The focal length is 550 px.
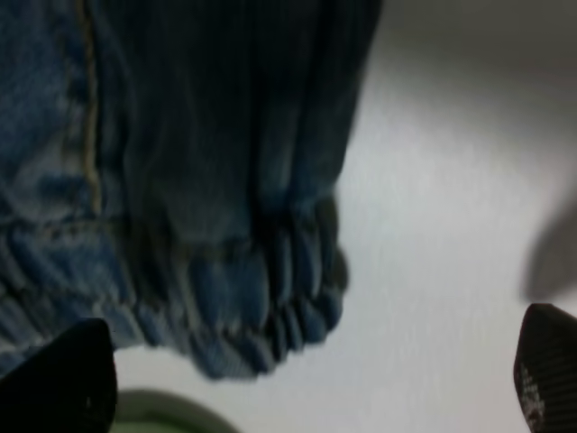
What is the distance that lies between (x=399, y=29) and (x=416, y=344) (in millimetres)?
88

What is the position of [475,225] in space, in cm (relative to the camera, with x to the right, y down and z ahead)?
(4.4, 0.2, 13.0)

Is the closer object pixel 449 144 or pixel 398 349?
pixel 449 144

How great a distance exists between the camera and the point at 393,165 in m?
0.127

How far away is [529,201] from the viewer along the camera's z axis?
123 mm

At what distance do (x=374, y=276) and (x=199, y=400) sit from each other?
0.091 meters

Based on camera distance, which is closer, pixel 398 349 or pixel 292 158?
pixel 292 158

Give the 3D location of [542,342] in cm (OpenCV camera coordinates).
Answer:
(4.4, 2.2, 9.7)

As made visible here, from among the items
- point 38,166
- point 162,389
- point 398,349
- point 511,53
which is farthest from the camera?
point 162,389

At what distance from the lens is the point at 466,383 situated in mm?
159

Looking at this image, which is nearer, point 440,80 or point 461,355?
point 440,80

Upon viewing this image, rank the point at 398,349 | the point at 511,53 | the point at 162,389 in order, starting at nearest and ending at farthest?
the point at 511,53
the point at 398,349
the point at 162,389

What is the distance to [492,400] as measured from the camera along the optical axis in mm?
160

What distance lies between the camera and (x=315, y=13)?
9.7cm

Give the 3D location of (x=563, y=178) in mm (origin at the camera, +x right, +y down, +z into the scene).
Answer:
(58, -8, 118)

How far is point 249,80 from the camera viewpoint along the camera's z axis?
103 mm

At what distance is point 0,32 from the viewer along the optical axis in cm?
11.9

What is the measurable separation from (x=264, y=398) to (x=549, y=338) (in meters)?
0.116

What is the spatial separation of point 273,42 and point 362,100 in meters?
0.029

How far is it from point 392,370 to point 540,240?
0.200 ft

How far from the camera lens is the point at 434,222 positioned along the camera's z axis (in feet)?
0.435

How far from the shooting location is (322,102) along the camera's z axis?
10.7 centimetres

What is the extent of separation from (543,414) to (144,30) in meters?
0.101
